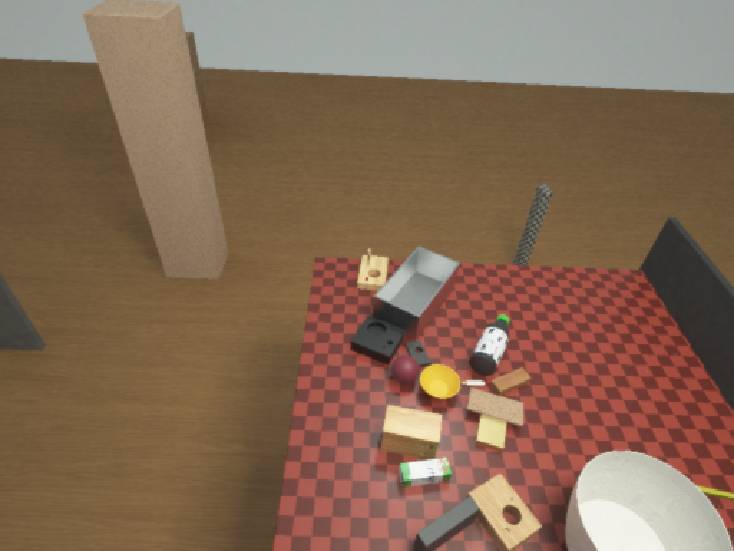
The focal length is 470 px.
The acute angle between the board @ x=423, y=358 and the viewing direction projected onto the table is 18 deg.
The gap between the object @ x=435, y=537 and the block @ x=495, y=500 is 11 mm.
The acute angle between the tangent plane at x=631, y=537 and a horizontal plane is 0 deg.
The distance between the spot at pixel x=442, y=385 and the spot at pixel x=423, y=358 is 82 mm.
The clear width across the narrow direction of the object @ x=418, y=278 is 117 mm.
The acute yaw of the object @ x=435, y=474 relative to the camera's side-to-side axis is 9 deg.
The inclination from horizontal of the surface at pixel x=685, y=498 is 83 deg.
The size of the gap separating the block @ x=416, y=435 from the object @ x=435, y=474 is 11 mm.
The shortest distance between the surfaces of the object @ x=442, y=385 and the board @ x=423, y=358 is 32 mm.
